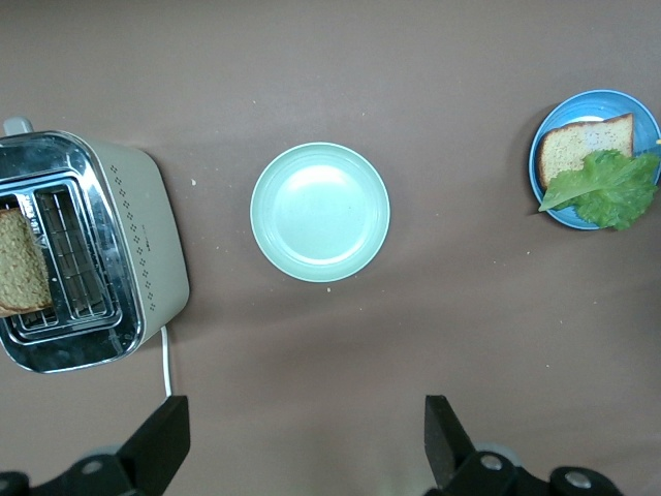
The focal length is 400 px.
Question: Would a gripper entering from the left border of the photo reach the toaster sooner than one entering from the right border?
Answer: Yes

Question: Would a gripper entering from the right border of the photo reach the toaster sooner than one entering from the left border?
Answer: No

